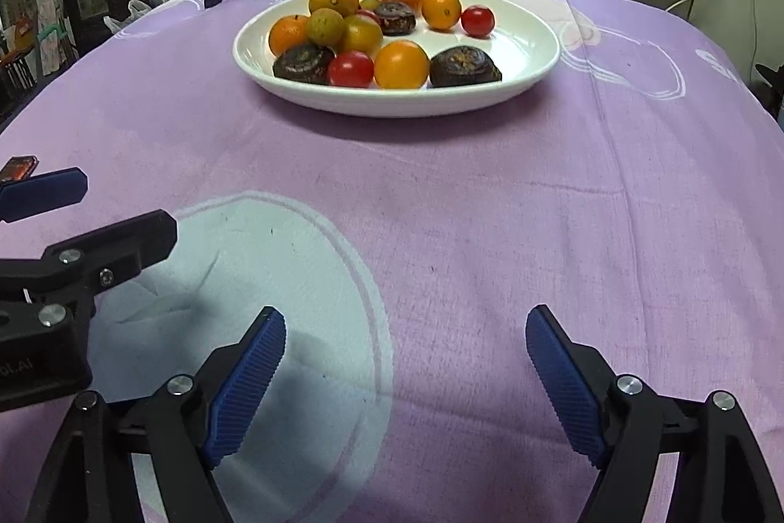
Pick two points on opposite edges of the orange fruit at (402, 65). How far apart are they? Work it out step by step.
True size ≈ 3.3 cm
Opposite edges: (374, 65), (429, 65)
Apparent size = 429 - 374 = 55 px
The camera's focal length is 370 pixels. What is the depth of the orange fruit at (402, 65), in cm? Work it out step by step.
Distance from the camera = focal length × true size / apparent size = 370 × 3.3 / 55 = 22.2 cm
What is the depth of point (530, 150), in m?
0.208
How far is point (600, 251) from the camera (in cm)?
16.0
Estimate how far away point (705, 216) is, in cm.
17.0
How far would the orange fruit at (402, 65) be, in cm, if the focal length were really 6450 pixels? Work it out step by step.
Distance from the camera = focal length × true size / apparent size = 6450 × 3.3 / 55 = 387.0 cm
